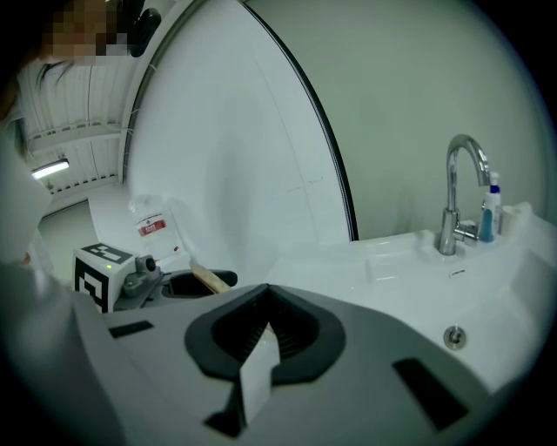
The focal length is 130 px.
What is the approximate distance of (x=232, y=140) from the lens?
416 millimetres

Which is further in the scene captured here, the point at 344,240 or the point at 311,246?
the point at 311,246

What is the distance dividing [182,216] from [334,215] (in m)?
0.88

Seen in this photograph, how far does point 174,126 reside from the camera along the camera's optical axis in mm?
545

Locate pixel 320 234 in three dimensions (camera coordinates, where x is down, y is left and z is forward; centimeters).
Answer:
(3.8, -13.4, 38.7)

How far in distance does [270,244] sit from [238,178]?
0.895 feet

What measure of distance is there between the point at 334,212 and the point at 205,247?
0.72 m

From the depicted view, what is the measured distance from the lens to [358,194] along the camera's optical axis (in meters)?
0.42

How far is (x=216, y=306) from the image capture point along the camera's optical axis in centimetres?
6.6

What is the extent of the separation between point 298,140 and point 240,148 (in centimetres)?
20.6

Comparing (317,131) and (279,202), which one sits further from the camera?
(279,202)

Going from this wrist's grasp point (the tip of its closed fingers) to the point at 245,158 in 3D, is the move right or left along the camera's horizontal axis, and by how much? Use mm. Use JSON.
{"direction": "left", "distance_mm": 98}

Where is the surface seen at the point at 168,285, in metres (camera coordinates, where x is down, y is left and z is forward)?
(0.080, 0.137, 0.130)

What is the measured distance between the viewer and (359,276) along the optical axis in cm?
28.0

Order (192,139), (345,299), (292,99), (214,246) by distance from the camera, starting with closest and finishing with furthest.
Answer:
1. (345,299)
2. (292,99)
3. (192,139)
4. (214,246)

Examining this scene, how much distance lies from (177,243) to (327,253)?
97.5 cm

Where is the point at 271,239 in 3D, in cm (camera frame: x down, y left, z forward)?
(6.2, 2.1, 47.9)

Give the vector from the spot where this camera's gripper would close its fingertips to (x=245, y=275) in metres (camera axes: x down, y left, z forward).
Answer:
(0.214, 0.147, 0.515)

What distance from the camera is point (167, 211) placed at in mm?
763

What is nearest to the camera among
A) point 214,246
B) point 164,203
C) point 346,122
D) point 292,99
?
point 292,99

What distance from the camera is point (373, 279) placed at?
252mm

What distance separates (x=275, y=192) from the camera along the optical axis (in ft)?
1.35

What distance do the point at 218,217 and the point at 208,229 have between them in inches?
5.23

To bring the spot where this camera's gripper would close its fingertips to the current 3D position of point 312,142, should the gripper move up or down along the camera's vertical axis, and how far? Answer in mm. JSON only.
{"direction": "up", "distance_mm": 265}

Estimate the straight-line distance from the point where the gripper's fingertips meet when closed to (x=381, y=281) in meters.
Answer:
0.29

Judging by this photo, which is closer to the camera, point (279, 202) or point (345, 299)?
point (345, 299)

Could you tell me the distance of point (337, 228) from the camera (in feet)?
1.17
